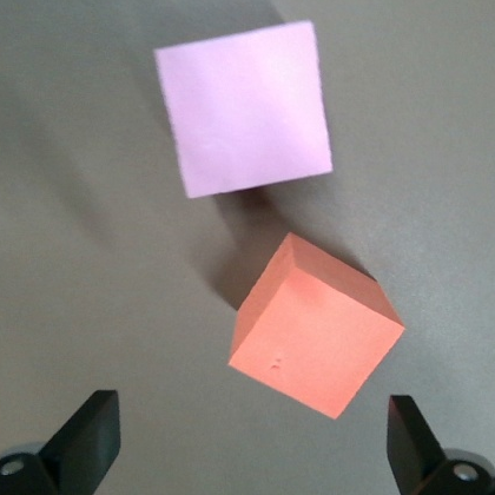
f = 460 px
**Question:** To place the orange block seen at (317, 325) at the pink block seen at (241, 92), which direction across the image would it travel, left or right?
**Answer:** left

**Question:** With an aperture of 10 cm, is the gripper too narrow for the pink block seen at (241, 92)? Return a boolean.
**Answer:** false

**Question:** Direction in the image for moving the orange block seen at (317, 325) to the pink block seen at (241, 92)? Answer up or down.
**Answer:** up

